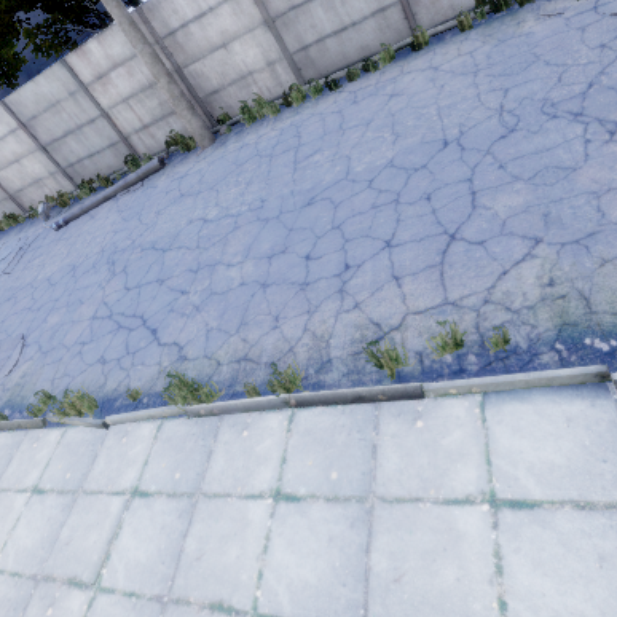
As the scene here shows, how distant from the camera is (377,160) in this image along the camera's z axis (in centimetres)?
872

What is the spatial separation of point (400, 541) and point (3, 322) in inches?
431

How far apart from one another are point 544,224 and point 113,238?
9.50 meters

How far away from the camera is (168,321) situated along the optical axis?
8.40m

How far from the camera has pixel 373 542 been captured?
4.72m

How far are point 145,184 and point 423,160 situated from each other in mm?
8478

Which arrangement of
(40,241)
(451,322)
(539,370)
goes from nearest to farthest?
(539,370) → (451,322) → (40,241)

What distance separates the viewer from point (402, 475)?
499cm

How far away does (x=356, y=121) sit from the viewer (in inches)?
395

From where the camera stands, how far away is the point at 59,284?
11.7 meters

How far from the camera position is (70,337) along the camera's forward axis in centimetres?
961

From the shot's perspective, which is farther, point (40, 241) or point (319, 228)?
point (40, 241)

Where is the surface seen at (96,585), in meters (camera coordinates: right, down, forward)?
(-2.31, 2.94, 5.64)

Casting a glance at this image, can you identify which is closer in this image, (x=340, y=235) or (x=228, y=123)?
(x=340, y=235)

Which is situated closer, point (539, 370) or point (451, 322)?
point (539, 370)

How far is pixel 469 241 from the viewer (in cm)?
651

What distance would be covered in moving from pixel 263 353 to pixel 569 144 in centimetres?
473

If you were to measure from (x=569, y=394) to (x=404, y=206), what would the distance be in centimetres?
362

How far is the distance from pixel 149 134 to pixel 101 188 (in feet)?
8.31

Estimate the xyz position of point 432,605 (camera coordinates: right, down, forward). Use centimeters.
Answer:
(86, 213, 427)

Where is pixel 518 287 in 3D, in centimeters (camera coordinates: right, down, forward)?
(215, -27, 576)

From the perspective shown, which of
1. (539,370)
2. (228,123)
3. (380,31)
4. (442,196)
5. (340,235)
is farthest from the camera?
(228,123)

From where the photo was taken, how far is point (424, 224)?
7088 mm
